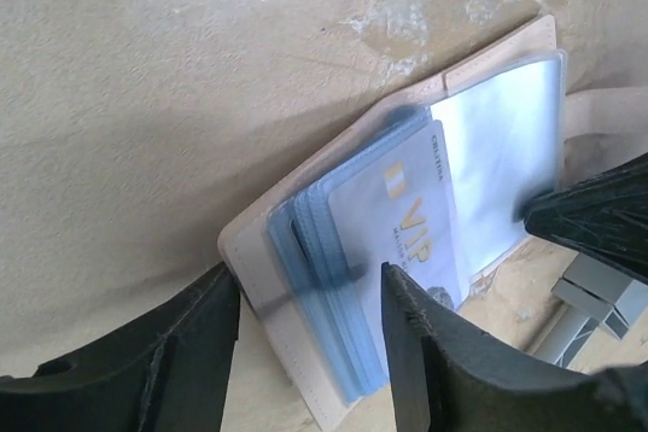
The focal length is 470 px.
Would turning the camera right swing it toward or away from the pale card holder at (605, 111)? Format: JSON
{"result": "toward"}
Which thirds line would the pale card holder at (605, 111) have to cross the centre of the frame to reach: right or left? Format: JSON
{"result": "left"}
